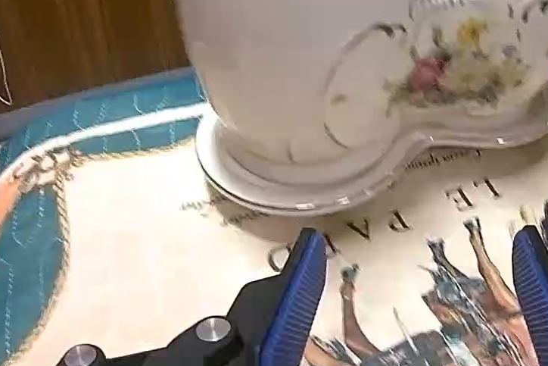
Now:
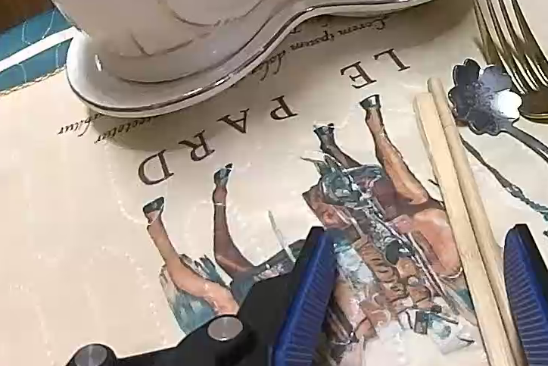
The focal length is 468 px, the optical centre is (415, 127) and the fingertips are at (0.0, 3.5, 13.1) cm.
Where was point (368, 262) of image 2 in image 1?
[475, 354]
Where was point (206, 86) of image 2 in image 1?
[348, 197]
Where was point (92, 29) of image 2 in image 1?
[247, 131]
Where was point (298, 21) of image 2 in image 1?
[419, 149]
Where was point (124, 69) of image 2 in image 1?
[264, 168]
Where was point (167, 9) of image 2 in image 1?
[327, 132]
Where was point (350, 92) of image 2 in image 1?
[454, 213]
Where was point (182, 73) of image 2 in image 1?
[317, 180]
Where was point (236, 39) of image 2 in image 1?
[368, 159]
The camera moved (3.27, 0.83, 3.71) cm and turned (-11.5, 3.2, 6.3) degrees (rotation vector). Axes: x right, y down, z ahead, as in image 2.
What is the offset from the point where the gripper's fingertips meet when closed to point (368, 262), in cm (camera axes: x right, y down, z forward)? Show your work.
Same point in image 1: (475, 354)
Lens distortion: too large to triangulate
Depth ≈ 12.8 cm
Right of the camera = (x − centre x) × depth / focal length = (368 − 415) × 12.8 / 468 = -1.3 cm
Down from the camera = (y − centre y) × depth / focal length = (262 − 127) × 12.8 / 468 = 3.7 cm
From the fingertips = (right, down, depth) − fingertips = (-1.3, 3.7, 12.8) − (0.0, 3.5, 13.1) = (-1.3, 0.2, -0.3) cm
Is that point where the fingertips would close? yes
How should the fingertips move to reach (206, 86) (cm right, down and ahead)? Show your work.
Same point in image 1: (348, 197)
Lens distortion: too large to triangulate
Depth ≈ 14.4 cm
Right of the camera ≈ -7.0 cm
Down from the camera ≈ -1.4 cm
From the fingertips = (right, down, depth) − fingertips = (-7.0, -1.4, 14.4) − (0.0, 3.5, 13.1) = (-7.0, -4.9, 1.3) cm
Is that point where the fingertips would close? no
